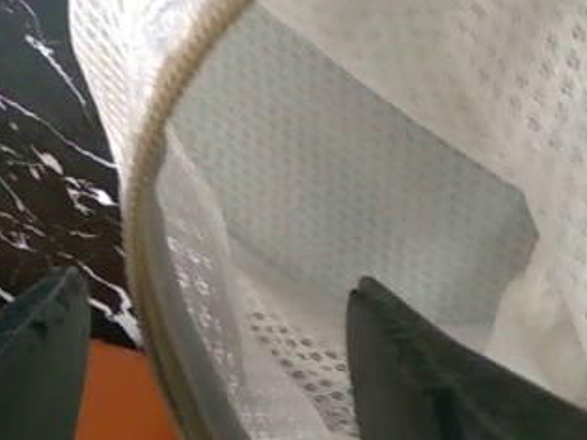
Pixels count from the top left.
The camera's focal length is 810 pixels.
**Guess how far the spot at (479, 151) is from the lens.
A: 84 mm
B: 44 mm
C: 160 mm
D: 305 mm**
C

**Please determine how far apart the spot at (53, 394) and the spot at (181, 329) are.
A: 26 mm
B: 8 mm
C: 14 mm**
A

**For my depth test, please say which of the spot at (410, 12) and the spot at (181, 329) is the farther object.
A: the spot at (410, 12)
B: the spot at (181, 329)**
A

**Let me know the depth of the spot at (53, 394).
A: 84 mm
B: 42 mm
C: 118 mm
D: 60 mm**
C

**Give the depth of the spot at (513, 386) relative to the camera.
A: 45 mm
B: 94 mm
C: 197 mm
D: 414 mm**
B

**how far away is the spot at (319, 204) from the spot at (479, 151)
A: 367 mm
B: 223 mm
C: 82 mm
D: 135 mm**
C

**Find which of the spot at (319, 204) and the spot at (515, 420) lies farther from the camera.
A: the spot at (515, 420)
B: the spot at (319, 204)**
B

